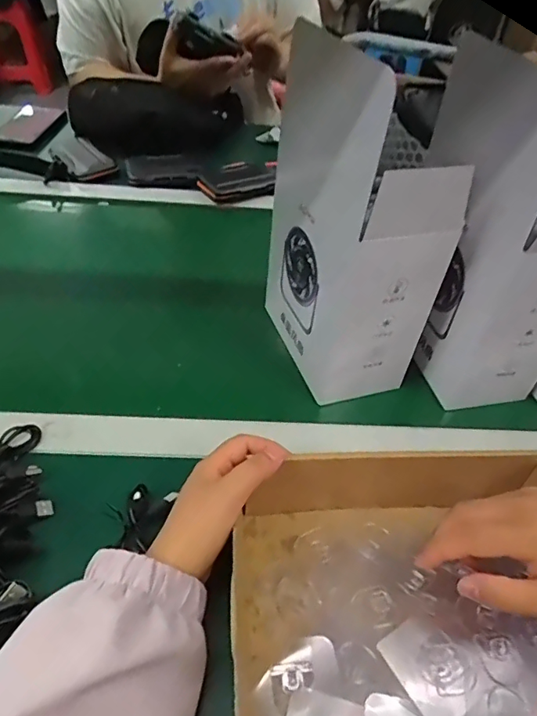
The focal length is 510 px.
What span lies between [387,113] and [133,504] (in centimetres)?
33.4

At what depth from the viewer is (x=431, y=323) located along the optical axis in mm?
517

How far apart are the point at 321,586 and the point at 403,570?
0.198 ft

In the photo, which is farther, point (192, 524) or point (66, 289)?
point (66, 289)

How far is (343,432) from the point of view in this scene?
18.89 inches

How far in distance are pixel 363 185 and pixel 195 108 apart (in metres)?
0.629

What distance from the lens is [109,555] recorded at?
0.316m

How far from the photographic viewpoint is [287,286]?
0.525 metres

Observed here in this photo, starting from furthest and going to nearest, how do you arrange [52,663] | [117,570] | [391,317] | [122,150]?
[122,150], [391,317], [117,570], [52,663]

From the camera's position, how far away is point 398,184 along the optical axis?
33.9cm

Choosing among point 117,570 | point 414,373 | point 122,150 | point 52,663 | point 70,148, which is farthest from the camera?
point 122,150

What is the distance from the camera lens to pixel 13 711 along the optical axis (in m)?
0.235

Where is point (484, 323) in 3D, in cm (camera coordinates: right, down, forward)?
(19.9, -3.2, 46.6)

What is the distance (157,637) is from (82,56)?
42.47 inches

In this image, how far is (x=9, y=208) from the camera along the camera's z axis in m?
0.755

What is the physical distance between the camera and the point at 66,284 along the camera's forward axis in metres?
0.603

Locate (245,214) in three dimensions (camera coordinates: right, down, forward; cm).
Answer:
(-3.2, -20.1, 71.1)

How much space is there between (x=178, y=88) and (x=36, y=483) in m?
0.725

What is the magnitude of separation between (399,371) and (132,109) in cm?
71.3

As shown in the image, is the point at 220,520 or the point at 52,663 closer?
the point at 52,663

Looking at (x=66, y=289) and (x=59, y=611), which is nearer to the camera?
(x=59, y=611)

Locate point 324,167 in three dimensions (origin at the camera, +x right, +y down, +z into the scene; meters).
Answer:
(0.047, -0.159, 0.424)

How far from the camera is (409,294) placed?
429mm
